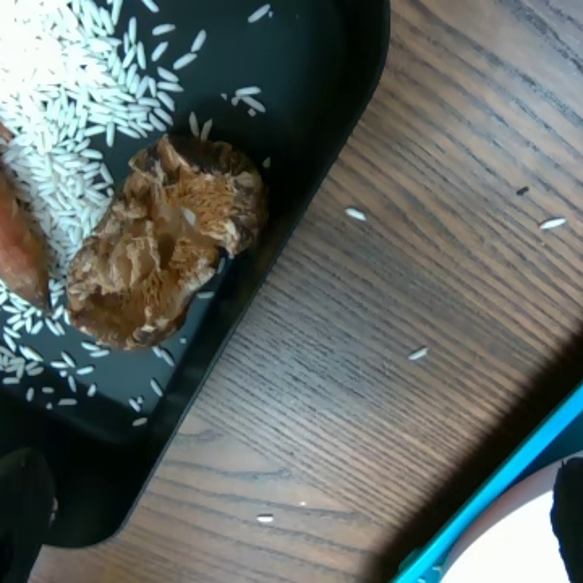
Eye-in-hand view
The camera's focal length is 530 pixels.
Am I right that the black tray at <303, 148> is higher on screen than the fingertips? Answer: yep
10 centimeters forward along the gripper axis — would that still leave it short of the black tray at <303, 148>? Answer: nope
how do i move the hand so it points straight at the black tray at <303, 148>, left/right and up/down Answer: right 0 centimeters, up 4 centimeters
